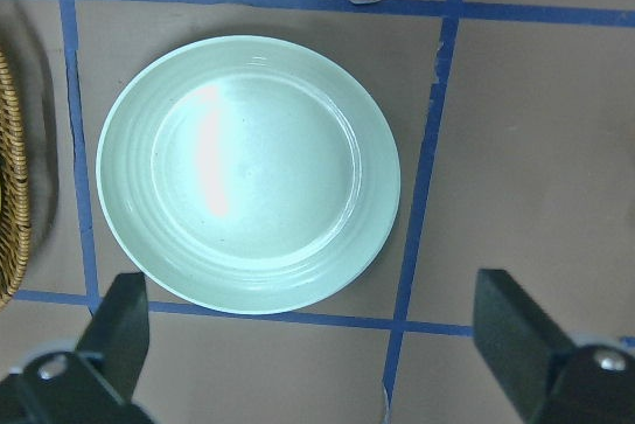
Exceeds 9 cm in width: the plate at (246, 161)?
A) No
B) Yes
B
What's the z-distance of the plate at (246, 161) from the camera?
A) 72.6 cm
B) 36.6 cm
B
